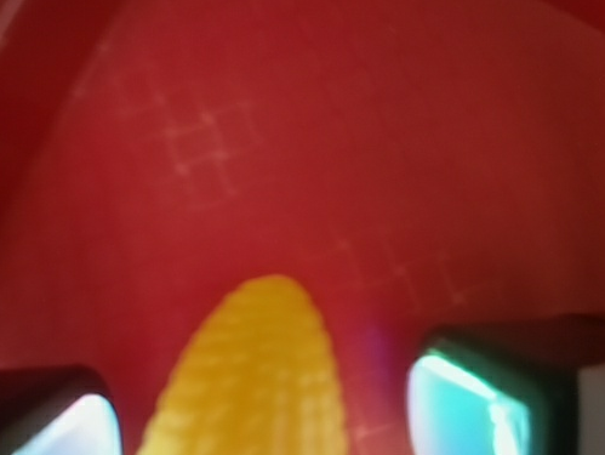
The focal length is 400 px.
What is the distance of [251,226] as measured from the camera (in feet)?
0.249

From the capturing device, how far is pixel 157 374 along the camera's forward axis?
2.81 inches

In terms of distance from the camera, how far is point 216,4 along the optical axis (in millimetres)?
81

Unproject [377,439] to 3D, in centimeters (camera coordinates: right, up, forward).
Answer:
(1.4, -3.9, 7.2)

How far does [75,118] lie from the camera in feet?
0.253

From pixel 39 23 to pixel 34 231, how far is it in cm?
4.2

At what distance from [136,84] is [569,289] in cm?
9.4

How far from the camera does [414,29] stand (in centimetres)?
8.2

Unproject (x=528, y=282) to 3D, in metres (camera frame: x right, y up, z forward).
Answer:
(0.043, -0.010, 0.077)

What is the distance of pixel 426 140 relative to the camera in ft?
0.259

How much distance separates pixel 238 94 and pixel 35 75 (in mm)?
41

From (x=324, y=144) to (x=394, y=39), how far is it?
0.087 ft

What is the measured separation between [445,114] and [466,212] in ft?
0.064

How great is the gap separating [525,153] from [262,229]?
0.054m

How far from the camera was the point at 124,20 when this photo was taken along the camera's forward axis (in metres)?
0.080

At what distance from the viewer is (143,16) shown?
3.15 inches

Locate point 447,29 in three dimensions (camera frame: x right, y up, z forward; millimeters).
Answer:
(30, 40, 83)

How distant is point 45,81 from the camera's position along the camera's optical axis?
7.6 centimetres
